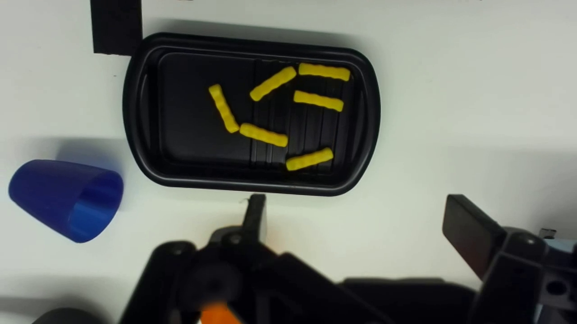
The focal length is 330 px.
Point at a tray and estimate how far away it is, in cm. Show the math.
Position in the image: (194, 113)
Edge pixels: (122, 105), (379, 127)
Size in the image = sqrt((379 - 122)^2 + (127 - 105)^2) = 258 px
Actual size: about 26.2 cm
Depth = focal length * actual size / size in the image = 330 * 26.2 / 258 = 33.5 cm
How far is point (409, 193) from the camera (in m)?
0.395
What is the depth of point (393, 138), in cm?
37.7
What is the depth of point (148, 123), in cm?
34.4
